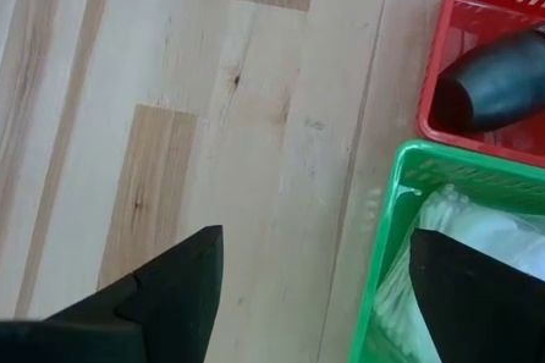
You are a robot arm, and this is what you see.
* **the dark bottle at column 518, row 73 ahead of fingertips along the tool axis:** 9.8 cm
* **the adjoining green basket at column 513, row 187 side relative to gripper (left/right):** right
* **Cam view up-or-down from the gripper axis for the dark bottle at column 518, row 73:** up
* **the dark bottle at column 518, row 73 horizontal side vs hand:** right
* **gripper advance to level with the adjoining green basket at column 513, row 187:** 7.8 cm
